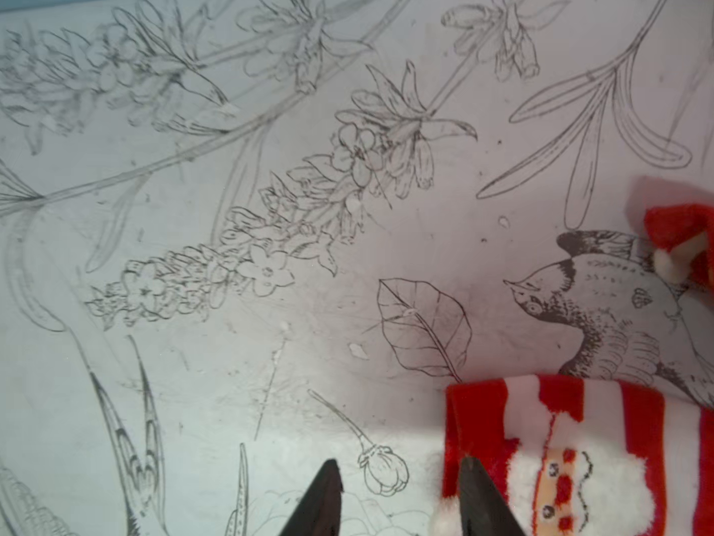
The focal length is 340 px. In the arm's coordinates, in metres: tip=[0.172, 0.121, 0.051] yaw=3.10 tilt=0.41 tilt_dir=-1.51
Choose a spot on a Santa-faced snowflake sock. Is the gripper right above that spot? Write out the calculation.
Santa-faced snowflake sock: pixel (661, 496)
Where the gripper would land: (407, 410)
Gap right in the image ~ 0.100 m
Gap up in the image ~ -0.028 m
Image right, in the arm's axes = (cos(yaw), sin(yaw)) = (cos(3.10), sin(3.10)) = (-0.999, 0.042)
Image up, in the arm's axes = (-sin(yaw), cos(yaw)) = (-0.042, -0.999)
Move = gap right * image right + gap up * image up = 0.100 * (-0.999, 0.042) + (-0.028) * (-0.042, -0.999) = (-0.099, 0.032) m
Target = tip + move = (0.172, 0.121) + (-0.099, 0.032) = (0.073, 0.153) m
Distance to move = sqrt((-0.099)**2 + 0.032**2) = 0.104 m
Lined up (within 0.02 m)? 0.104 >= 0.02, so no
